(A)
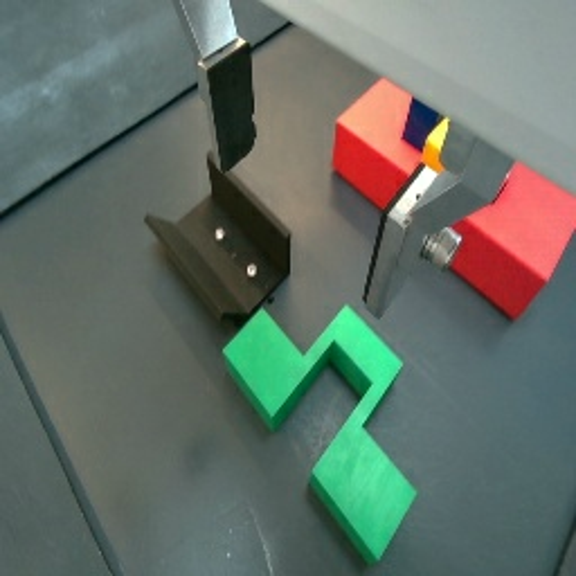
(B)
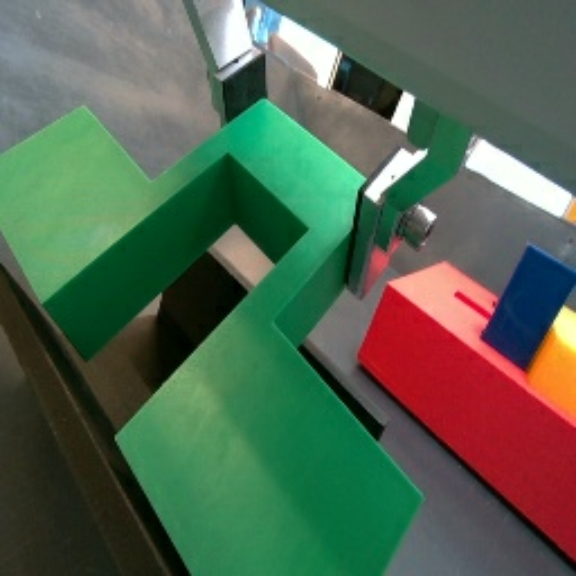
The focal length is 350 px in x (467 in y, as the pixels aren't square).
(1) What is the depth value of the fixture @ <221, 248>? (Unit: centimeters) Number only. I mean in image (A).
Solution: 36.4
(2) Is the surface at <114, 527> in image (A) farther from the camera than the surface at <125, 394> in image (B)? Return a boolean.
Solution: True
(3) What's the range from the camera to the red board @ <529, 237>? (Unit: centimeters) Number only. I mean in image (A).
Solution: 30.9
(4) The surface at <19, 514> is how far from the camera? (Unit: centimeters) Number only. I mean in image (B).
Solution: 10.3
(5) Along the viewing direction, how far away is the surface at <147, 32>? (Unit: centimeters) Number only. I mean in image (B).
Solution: 36.4
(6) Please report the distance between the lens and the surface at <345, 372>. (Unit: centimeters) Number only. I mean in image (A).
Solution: 30.5
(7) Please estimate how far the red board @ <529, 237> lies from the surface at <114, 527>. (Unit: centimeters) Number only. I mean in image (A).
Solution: 38.8
